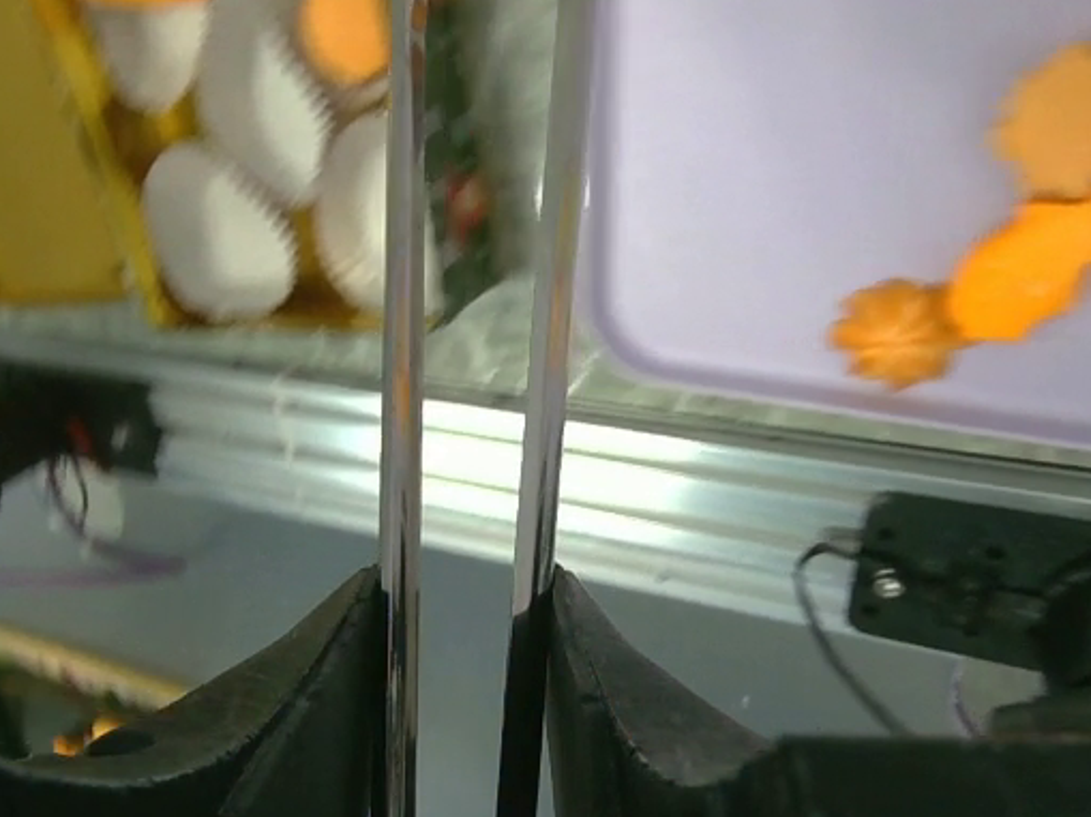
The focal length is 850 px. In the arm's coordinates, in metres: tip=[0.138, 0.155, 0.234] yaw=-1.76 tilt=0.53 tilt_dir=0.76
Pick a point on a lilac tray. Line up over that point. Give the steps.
Lilac tray: at (789, 155)
Going straight down, the gripper lands at: (741, 240)
Gap right in the picture ≈ 0.012 m
Gap up in the picture ≈ 0.032 m
Picture right, in the arm's axes = (cos(yaw), sin(yaw)) = (cos(-1.76), sin(-1.76)) = (-0.188, -0.982)
Picture up, in the arm's axes = (-sin(yaw), cos(yaw)) = (0.982, -0.188)
Move = gap right × picture right + gap up × picture up = 0.012 × (-0.188, -0.982) + 0.032 × (0.982, -0.188) = (0.029, -0.018) m
Target = tip + move = (0.138, 0.155) + (0.029, -0.018) = (0.167, 0.137) m
Length of the move = √(0.029² + (-0.018)²) = 0.034 m
Lined up before the move (within 0.02 m)? 0.034 ≥ 0.02, so no
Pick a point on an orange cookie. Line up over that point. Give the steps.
Orange cookie: at (1081, 116)
Going straight down, the gripper lands at: (741, 240)
Gap right in the picture ≈ 0.095 m
Gap up in the picture ≈ 0.053 m
Picture right, in the arm's axes = (cos(yaw), sin(yaw)) = (cos(-1.76), sin(-1.76)) = (-0.188, -0.982)
Picture up, in the arm's axes = (-sin(yaw), cos(yaw)) = (0.982, -0.188)
Move = gap right × picture right + gap up × picture up = 0.095 × (-0.188, -0.982) + 0.053 × (0.982, -0.188) = (0.034, -0.103) m
Target = tip + move = (0.138, 0.155) + (0.034, -0.103) = (0.172, 0.052) m
Length of the move = √(0.034² + (-0.103)²) = 0.108 m
Lined up before the move (within 0.02 m)? 0.108 ≥ 0.02, so no
